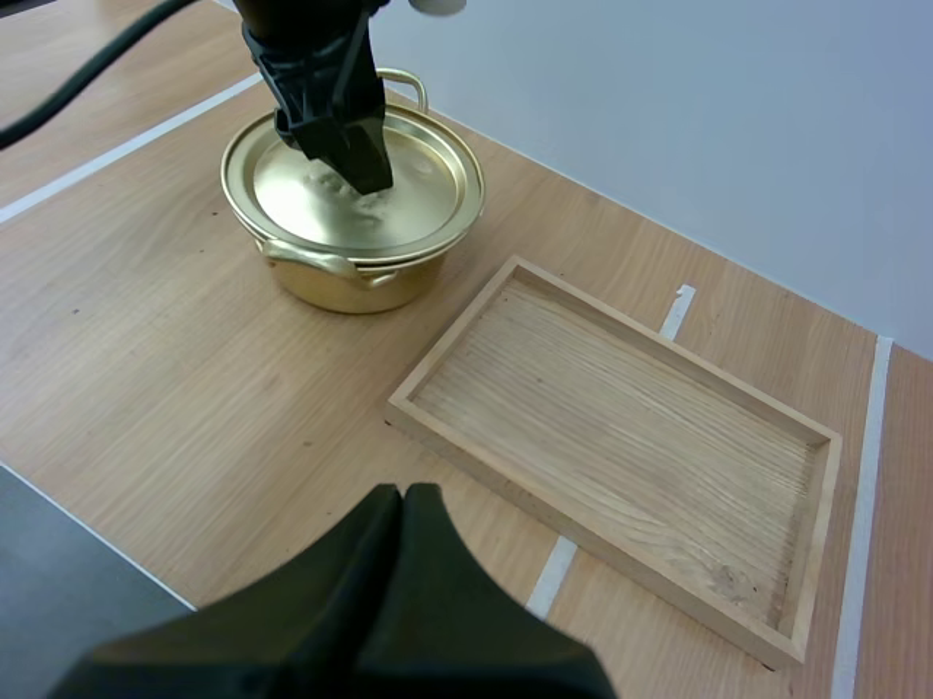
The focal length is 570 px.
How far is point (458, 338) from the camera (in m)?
0.38
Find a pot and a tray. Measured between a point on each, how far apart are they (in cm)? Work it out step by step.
Pot: pixel (343, 268), depth ≈ 31.4 cm
Tray: pixel (620, 423), depth ≈ 37.6 cm
Difference in the image plane ≈ 19.4 cm
Depth difference = 37.6 - 31.4 = 6.2 cm
Straight-line distance = √(difference in the image plane² + depth difference²) = √(19.4² + 6.2²) = 20.4 cm
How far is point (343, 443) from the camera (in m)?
0.34
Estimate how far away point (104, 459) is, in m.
0.31
